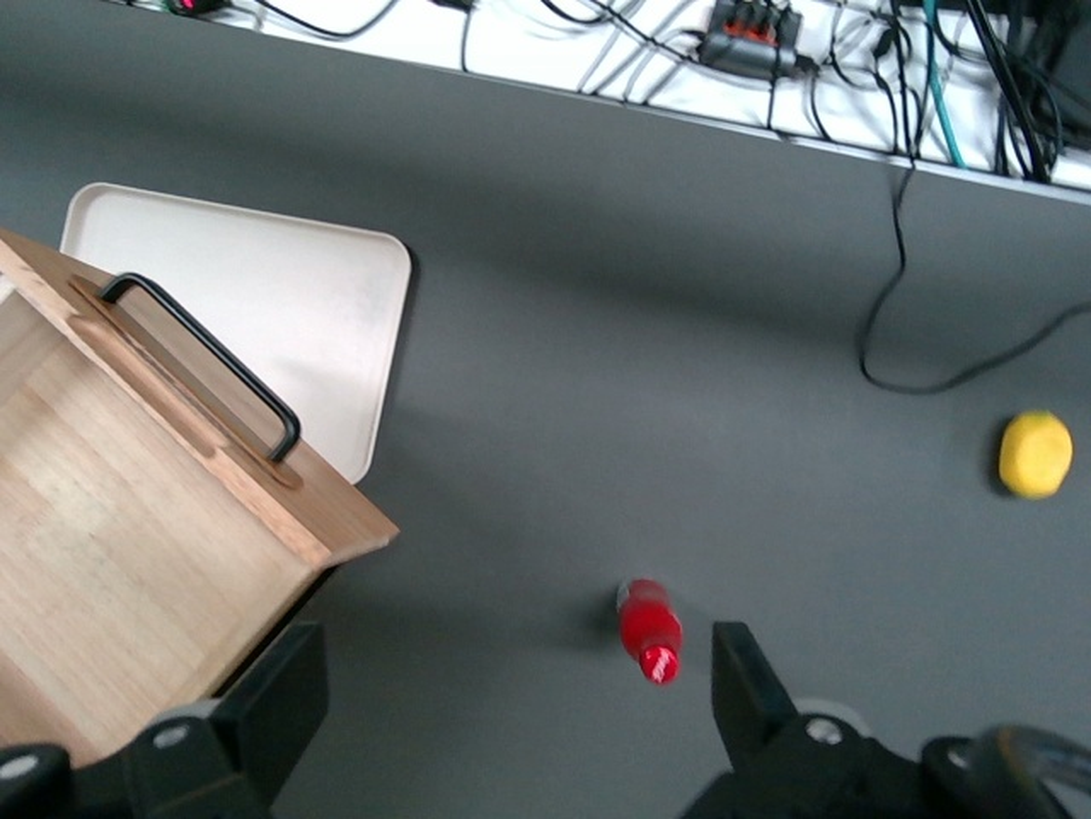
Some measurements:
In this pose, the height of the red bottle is 8 inches.
